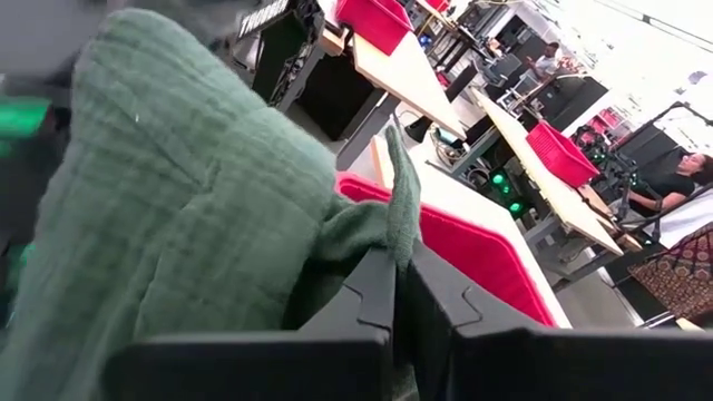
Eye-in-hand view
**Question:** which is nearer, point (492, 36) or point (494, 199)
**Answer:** Point (494, 199).

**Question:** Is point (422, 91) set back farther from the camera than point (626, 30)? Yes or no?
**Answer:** No.

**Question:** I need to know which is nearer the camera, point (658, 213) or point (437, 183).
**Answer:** Point (437, 183).

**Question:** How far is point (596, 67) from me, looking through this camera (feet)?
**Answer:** 15.2ft.

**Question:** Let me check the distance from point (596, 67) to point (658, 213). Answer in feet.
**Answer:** 7.3ft.

